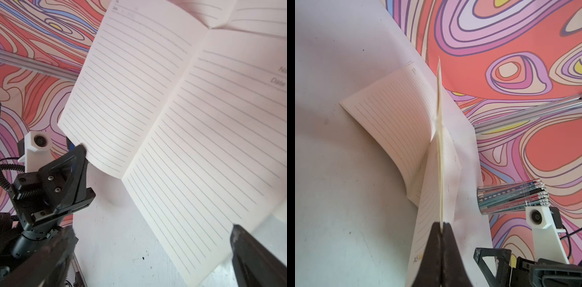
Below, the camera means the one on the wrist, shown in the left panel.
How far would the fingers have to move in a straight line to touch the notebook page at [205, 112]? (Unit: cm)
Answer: 13.0 cm.
